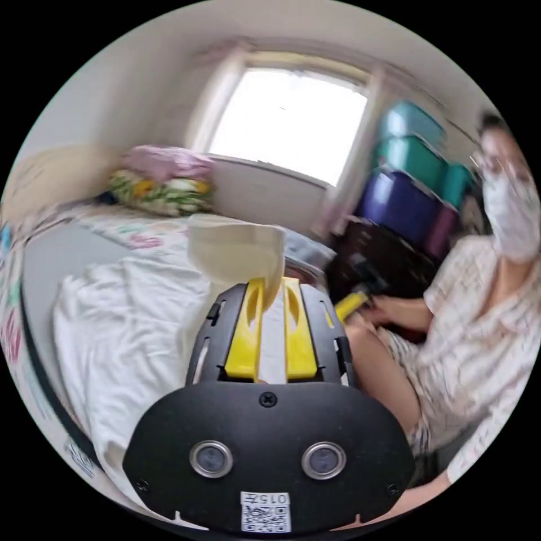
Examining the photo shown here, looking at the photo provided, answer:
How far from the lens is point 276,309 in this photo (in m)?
0.503
